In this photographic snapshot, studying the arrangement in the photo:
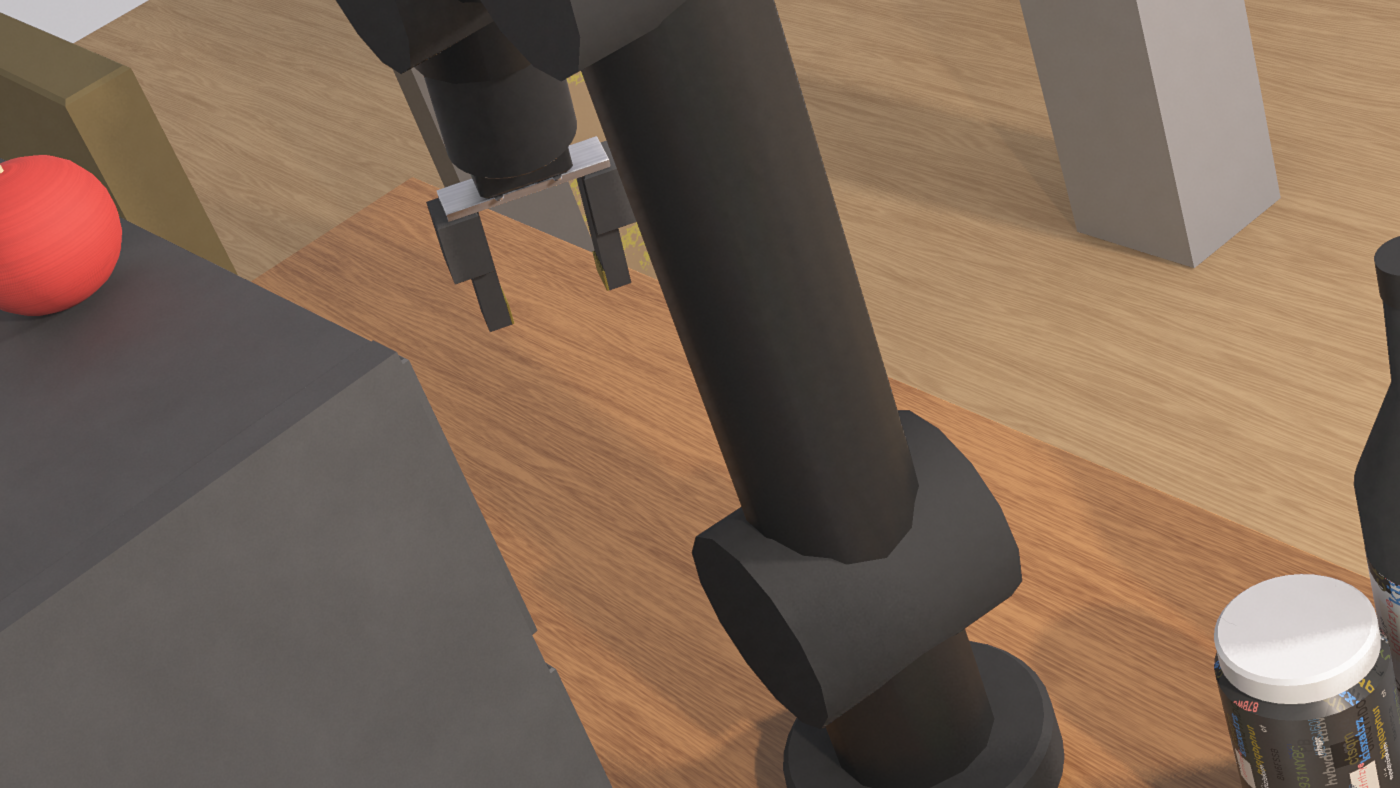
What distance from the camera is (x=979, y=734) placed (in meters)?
1.07

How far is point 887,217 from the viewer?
3.23 metres

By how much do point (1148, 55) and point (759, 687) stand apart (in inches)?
65.73

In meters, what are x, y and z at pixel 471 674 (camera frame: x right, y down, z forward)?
(-0.082, 0.100, 0.759)

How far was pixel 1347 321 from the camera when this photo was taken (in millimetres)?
2676

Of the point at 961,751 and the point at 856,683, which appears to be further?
the point at 961,751

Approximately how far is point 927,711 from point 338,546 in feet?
1.38

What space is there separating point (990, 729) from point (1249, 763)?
16.9 cm

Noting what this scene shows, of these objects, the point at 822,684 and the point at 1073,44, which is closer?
the point at 822,684

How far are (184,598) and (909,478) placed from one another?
41.0cm

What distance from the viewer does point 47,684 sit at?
0.66 meters

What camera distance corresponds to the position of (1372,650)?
0.91 meters

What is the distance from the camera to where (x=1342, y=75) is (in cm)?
314.9

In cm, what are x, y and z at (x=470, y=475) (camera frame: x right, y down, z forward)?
(-16.1, 5.7, 149.0)

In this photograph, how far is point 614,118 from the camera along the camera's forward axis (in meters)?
0.86

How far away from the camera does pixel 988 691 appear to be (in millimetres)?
1110

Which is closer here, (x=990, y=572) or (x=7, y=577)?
(x=7, y=577)

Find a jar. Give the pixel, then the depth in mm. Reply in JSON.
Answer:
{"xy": [1308, 686], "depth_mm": 899}
